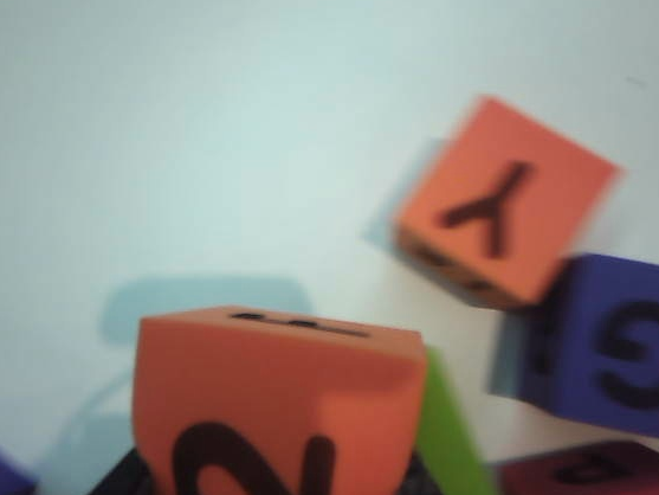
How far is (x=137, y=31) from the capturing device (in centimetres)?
24.5

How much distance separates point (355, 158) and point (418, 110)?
34 mm

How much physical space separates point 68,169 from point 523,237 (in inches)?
7.58

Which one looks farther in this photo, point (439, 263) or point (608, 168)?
point (439, 263)

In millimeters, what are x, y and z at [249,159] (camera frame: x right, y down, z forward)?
(-35, -38, 232)

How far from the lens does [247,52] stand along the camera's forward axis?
0.784 feet

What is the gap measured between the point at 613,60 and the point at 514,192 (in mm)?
101

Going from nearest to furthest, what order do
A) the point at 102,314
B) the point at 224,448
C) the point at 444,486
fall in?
the point at 224,448, the point at 444,486, the point at 102,314

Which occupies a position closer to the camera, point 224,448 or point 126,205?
point 224,448

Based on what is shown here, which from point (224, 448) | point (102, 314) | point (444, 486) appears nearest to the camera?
point (224, 448)

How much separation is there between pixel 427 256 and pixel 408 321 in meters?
0.03

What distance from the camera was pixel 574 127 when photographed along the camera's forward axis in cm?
22.1

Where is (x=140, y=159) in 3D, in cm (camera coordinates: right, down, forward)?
(-8.3, -3.9, 23.6)

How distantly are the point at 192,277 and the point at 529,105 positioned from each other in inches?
6.23

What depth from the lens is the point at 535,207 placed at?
6.63 inches

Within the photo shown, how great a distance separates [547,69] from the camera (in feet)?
0.74

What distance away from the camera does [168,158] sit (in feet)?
0.77

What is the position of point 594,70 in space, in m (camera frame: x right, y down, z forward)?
(0.110, -0.074, 0.224)

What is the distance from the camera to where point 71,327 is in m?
0.23

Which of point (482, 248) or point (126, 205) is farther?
point (126, 205)

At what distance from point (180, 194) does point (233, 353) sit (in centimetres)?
15.4

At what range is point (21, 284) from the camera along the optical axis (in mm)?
233

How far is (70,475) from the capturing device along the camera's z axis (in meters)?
0.22
